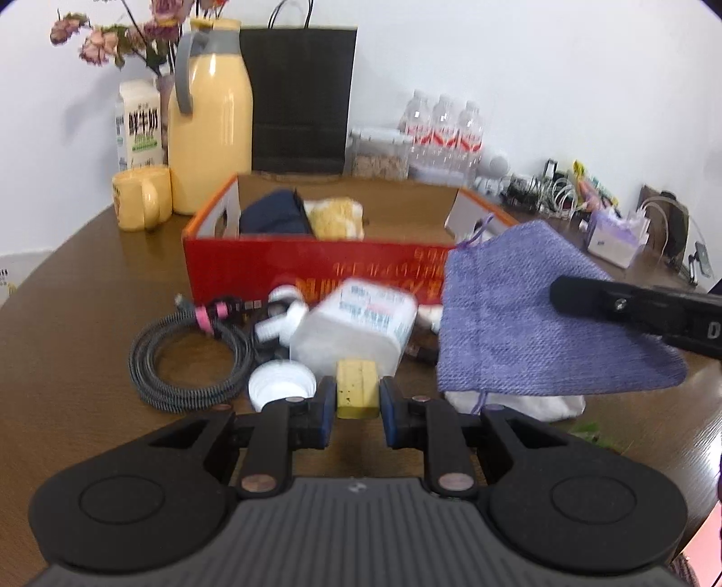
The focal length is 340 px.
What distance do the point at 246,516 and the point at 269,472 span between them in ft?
0.046

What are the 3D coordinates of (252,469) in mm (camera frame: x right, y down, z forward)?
(-23, 36, 63)

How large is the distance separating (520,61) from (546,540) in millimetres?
920

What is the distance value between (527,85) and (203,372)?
0.897 metres

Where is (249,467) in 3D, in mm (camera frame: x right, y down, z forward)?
(-24, 36, 64)

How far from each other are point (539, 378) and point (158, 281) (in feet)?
1.112

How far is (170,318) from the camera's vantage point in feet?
0.750

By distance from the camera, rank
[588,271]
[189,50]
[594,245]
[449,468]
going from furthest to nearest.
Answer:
[594,245], [189,50], [588,271], [449,468]

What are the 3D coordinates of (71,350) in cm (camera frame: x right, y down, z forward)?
(-24.0, 4.0, 20.3)

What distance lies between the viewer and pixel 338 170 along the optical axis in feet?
1.972

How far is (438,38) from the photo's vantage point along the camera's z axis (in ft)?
1.849

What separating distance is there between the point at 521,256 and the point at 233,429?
0.161 metres

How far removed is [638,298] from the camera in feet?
0.354

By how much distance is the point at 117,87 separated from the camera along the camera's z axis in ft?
1.623

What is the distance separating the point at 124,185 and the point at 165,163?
174 millimetres

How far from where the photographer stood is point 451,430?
0.083m

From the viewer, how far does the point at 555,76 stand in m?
0.622

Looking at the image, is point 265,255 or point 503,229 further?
point 503,229

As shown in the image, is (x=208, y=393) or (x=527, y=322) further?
(x=208, y=393)

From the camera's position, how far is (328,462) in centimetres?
17.0

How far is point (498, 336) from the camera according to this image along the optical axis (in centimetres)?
17.1

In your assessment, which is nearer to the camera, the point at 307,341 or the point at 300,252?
the point at 307,341

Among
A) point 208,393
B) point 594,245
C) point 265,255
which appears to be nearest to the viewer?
point 208,393
